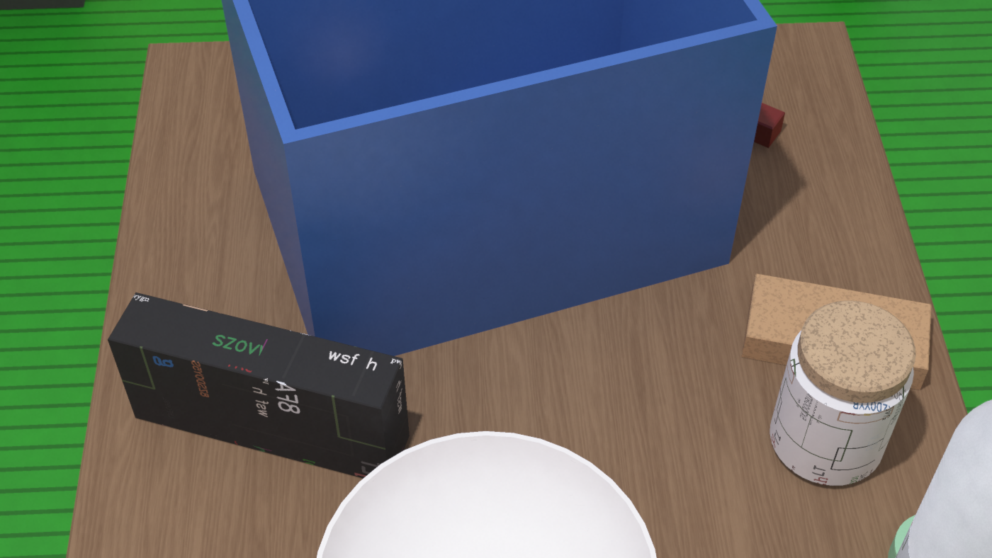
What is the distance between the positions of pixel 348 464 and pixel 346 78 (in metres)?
0.291

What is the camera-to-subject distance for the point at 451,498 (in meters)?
0.854

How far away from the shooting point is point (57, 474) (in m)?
1.664

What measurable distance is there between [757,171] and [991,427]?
0.473m

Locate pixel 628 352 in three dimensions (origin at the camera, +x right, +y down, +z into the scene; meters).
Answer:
(0.090, 0.050, 0.950)

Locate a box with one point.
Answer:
(261, 386)

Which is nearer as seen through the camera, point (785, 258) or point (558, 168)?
point (558, 168)

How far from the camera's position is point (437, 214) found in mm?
855

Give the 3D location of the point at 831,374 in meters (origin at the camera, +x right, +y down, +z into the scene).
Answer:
(0.194, 0.055, 0.809)

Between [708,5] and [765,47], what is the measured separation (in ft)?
0.235

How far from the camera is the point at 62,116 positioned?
2.049 metres

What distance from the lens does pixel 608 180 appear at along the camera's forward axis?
0.885 metres

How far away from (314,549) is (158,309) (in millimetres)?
176

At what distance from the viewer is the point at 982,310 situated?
1.823m

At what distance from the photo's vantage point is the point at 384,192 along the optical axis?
32.44 inches

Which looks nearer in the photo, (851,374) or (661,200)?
(851,374)

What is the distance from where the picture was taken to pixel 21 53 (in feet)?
7.005
